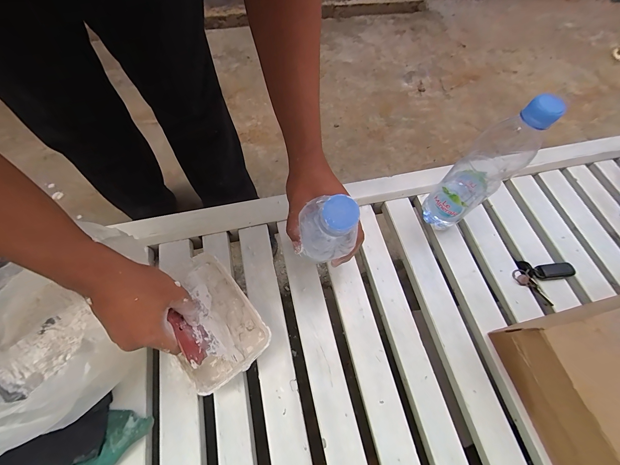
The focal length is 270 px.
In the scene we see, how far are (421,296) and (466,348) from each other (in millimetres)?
93

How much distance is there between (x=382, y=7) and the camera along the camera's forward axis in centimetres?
156.9

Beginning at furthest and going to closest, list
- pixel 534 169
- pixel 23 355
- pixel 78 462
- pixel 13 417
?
1. pixel 534 169
2. pixel 23 355
3. pixel 78 462
4. pixel 13 417

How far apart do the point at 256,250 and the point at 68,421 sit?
0.963 feet

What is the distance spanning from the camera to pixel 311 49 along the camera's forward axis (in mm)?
309

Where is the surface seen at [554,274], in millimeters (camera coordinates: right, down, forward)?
(407, 70, 445)

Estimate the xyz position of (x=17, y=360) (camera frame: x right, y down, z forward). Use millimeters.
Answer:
(-376, 165, 343)

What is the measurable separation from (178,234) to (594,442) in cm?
58.9

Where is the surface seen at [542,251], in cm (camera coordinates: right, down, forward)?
(40.8, 3.3, 47.0)

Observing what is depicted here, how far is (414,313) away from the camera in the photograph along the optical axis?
42.3 cm

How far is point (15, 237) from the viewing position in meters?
0.227

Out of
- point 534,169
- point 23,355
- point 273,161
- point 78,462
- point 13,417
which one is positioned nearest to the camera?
point 13,417

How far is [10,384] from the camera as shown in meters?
0.334

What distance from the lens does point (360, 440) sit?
34.7 centimetres

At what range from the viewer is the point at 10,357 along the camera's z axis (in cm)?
34.2

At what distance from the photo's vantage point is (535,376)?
1.078 feet

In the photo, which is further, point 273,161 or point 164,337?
point 273,161

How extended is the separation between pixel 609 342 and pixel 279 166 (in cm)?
93.5

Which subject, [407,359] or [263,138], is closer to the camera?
[407,359]

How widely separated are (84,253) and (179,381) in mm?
218

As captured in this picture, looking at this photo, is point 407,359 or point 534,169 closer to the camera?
point 407,359

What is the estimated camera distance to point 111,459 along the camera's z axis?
31.3cm

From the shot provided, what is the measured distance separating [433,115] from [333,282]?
3.585 ft
